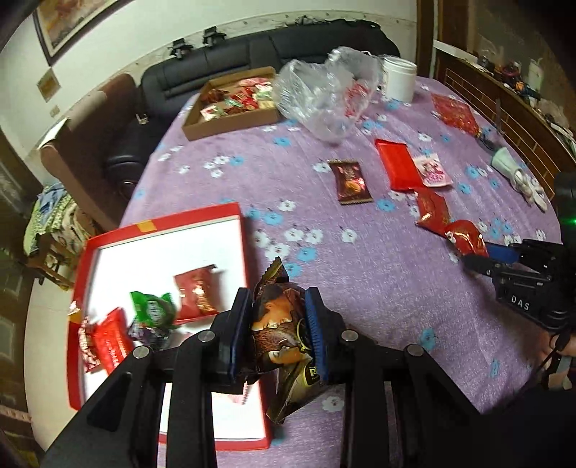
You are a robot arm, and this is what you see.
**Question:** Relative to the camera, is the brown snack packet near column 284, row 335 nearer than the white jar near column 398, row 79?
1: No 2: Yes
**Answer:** 2: Yes

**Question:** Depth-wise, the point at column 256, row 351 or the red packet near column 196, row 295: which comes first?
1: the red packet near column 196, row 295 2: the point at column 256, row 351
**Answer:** 2: the point at column 256, row 351

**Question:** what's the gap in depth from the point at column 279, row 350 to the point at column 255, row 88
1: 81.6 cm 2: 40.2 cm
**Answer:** 2: 40.2 cm

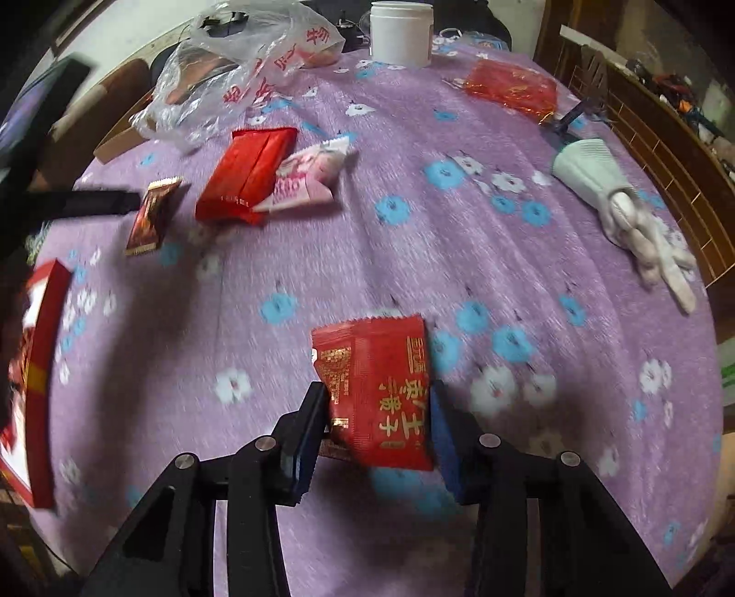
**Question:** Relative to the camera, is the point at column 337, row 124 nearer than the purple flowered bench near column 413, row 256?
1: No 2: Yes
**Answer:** 1: No

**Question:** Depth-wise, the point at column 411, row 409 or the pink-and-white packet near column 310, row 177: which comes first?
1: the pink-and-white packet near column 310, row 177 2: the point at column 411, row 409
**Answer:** 2: the point at column 411, row 409

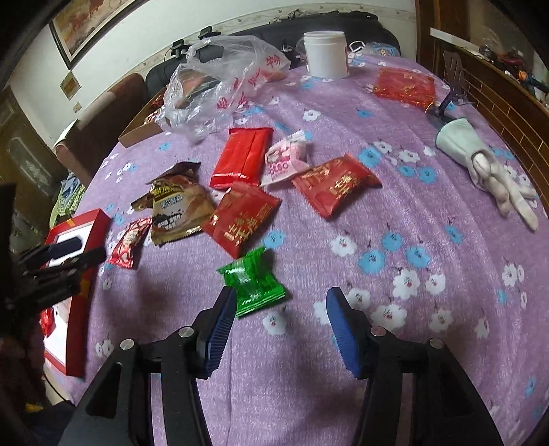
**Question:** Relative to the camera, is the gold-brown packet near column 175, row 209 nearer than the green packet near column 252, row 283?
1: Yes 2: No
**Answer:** 2: No

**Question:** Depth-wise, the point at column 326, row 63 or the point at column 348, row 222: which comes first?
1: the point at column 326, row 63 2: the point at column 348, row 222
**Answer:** 2: the point at column 348, row 222

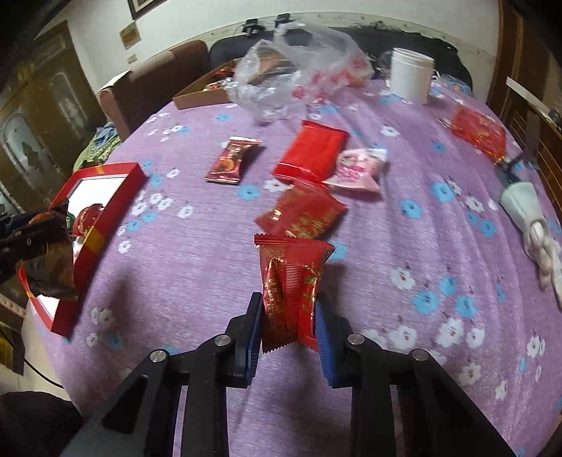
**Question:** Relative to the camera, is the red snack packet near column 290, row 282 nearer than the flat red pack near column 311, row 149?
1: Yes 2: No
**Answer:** 1: Yes

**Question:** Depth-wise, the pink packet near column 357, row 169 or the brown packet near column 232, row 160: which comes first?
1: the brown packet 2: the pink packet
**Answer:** 2: the pink packet

